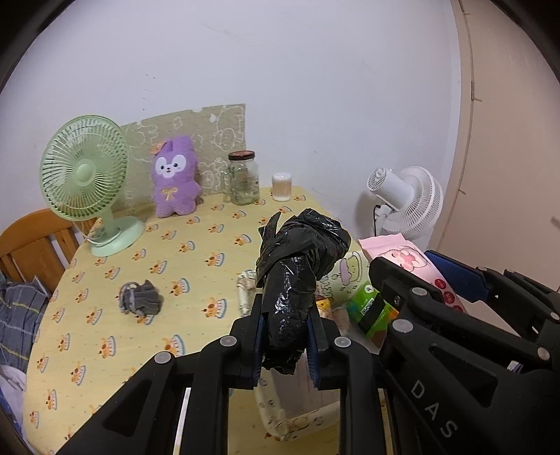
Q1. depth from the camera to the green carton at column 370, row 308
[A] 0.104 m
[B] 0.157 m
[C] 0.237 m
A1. [C]

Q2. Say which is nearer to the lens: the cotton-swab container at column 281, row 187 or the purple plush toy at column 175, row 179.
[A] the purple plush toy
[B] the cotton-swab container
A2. [A]

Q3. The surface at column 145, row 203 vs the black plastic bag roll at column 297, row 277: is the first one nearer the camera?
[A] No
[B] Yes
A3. [A]

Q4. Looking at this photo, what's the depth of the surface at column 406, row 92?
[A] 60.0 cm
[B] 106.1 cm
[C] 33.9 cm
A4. [A]

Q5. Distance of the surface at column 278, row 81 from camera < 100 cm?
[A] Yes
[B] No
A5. [A]

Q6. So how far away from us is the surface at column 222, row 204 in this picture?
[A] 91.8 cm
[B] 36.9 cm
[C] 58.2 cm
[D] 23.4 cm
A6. [C]

